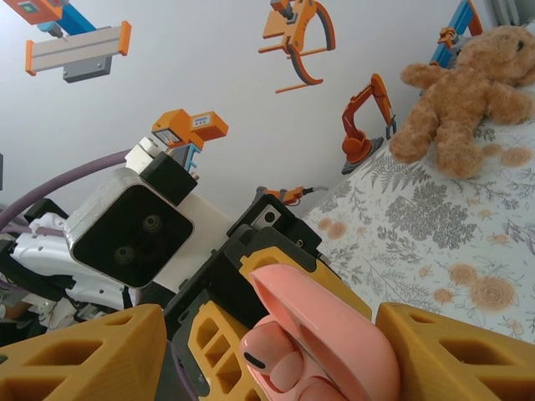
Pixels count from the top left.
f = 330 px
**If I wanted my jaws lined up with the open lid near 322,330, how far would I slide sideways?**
1.2 cm right

